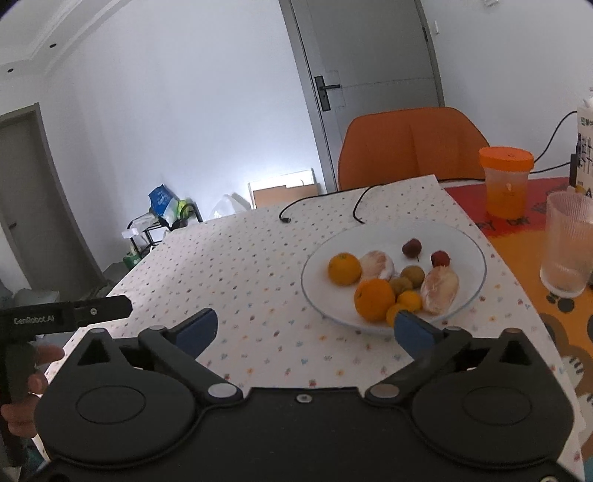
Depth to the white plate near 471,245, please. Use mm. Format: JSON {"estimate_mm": 281}
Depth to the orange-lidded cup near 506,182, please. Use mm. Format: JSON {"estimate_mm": 342}
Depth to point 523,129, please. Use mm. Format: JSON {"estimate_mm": 736}
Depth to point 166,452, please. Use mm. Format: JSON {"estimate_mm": 35}
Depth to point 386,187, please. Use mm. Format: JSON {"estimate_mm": 579}
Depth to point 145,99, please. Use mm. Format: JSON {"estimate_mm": 1637}
